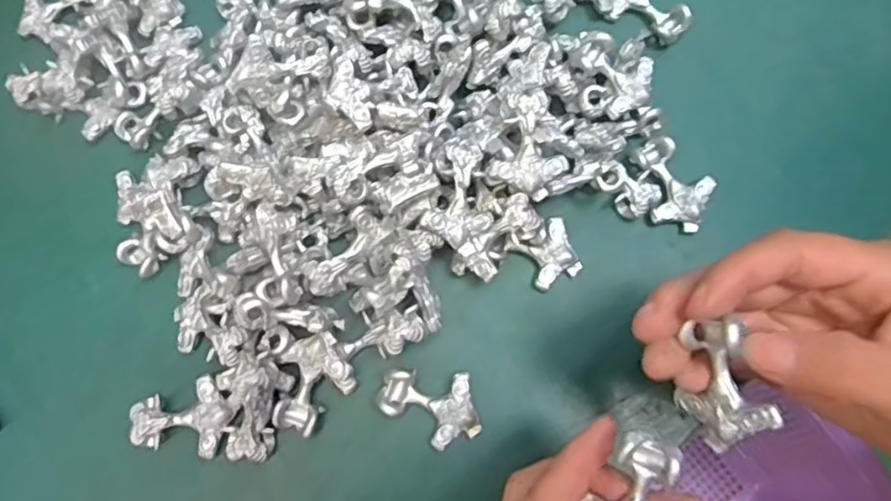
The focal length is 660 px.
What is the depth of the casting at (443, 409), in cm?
26.7
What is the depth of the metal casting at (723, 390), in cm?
19.9
